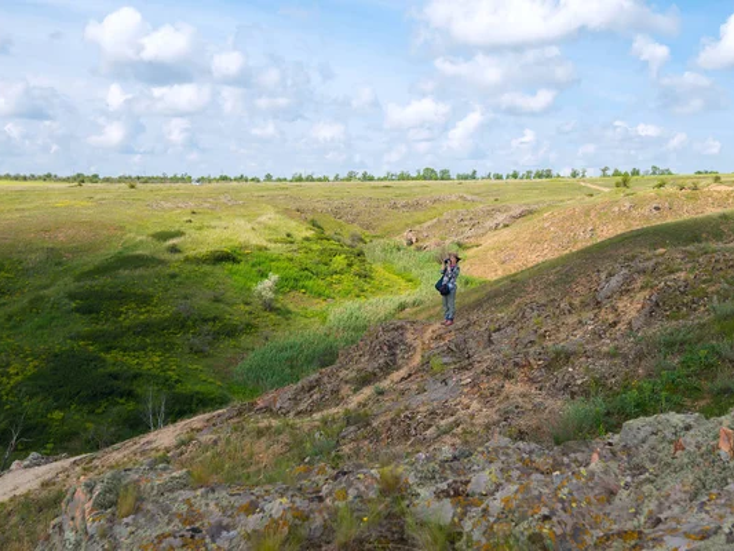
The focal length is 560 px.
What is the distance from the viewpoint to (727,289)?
12.6 meters

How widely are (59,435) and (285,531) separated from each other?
69.8 ft

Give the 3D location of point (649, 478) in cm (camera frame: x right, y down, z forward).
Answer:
(295, 212, 580)

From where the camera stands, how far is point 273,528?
5.82 metres

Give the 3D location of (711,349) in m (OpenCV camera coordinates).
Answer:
(5.90, 1.26, 9.50)

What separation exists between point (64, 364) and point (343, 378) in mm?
17858

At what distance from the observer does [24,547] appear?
34.3 ft

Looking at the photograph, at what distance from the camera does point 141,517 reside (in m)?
6.62

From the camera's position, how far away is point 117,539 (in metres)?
6.39

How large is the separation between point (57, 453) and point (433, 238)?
152ft

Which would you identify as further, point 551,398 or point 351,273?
point 351,273

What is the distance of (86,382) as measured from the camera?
86.7 feet

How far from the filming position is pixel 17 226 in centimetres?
5152

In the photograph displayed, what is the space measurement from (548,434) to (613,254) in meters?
18.3

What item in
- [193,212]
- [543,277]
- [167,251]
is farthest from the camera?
[193,212]

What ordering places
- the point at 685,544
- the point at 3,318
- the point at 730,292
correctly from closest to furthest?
the point at 685,544
the point at 730,292
the point at 3,318

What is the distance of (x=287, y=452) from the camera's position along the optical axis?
38.7ft

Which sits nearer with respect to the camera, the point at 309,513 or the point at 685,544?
the point at 685,544

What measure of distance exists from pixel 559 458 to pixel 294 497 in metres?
3.22

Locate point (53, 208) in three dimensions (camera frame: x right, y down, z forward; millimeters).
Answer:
(-35242, -7500, 63089)

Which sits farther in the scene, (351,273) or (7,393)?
(351,273)

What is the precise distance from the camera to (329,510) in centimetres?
610

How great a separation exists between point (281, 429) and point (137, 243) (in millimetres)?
40840
